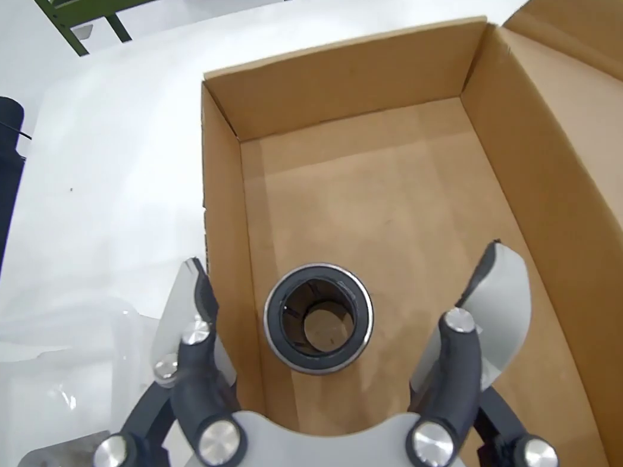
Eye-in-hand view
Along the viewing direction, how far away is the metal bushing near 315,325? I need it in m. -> Roughly 0.194 m
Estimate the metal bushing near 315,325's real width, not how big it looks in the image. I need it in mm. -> Roughly 50 mm
